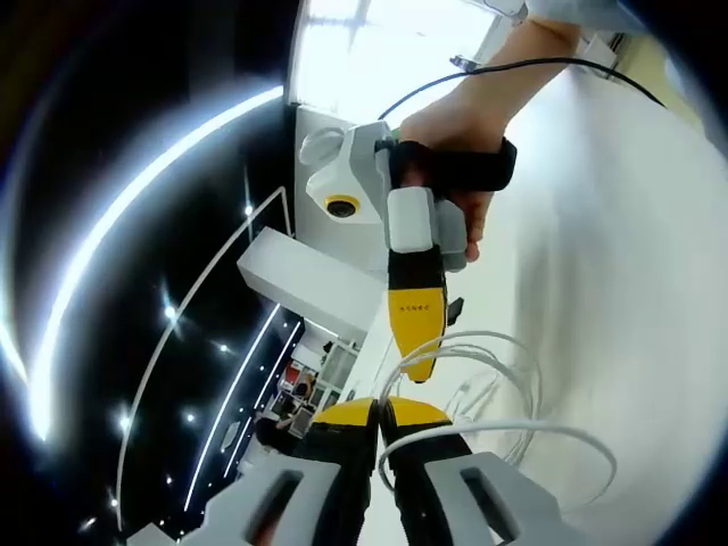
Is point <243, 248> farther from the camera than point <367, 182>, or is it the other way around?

point <243, 248>

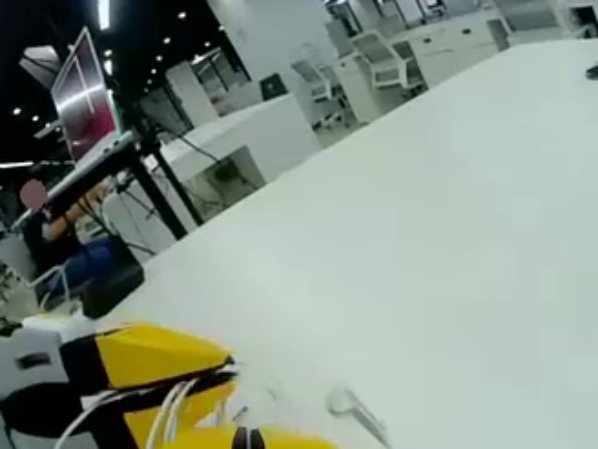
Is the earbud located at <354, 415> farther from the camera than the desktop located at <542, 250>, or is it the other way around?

desktop

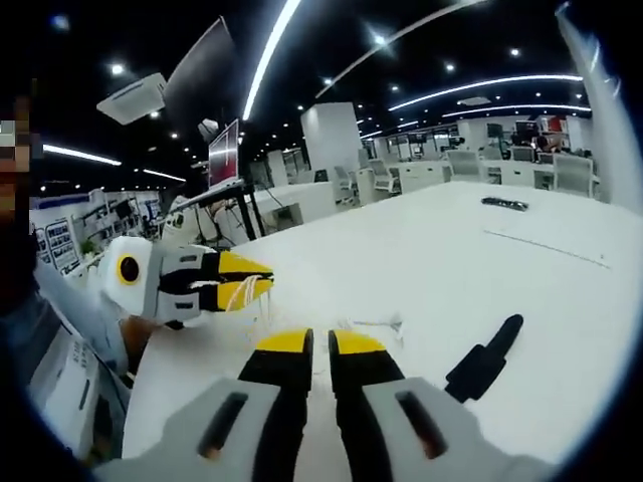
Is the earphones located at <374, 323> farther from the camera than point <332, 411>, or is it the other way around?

earphones located at <374, 323>

